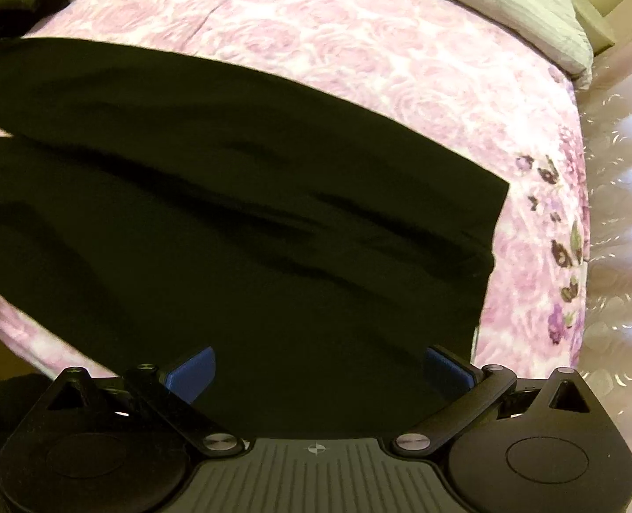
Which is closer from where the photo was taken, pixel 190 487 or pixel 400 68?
pixel 190 487

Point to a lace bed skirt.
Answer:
(620,227)

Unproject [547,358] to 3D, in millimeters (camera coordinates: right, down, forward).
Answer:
(335, 142, 372)

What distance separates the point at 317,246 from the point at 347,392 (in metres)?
0.150

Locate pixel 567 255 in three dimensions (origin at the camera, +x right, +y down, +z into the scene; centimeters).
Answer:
(39.9, -0.7, 41.3)

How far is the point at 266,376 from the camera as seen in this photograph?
0.302 meters

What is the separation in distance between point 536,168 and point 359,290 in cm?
38.0

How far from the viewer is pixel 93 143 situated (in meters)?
0.315

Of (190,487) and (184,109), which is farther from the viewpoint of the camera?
(184,109)

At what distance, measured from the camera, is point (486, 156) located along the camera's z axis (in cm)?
41.9

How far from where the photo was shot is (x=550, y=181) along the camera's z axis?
17.27 inches

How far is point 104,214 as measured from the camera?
0.306 meters

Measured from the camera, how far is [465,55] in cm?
46.5

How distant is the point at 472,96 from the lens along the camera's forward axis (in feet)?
1.453

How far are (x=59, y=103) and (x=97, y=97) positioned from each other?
0.234ft

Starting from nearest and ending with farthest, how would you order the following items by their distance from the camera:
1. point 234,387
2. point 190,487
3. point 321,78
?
point 190,487
point 234,387
point 321,78

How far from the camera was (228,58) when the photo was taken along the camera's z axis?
1.239ft

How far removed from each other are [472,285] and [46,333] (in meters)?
0.490
